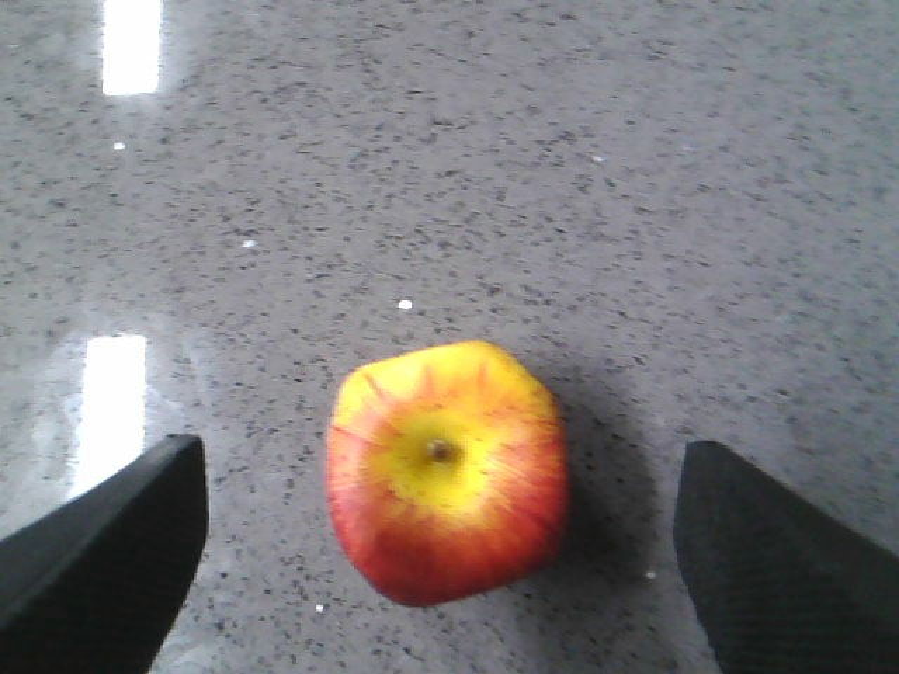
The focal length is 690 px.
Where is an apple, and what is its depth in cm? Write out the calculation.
Position in the image: (447, 466)
Edges: (418, 352), (476, 593)
Size in pixels = sqrt((476 - 418)**2 + (593 - 352)**2) = 248 px
True size ~ 6.0 cm
Distance = focal length * true size / size in pixels = 690 * 6.0 / 248 = 16.7 cm
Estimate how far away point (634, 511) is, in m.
0.23
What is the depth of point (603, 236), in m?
0.25
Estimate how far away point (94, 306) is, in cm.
25.4
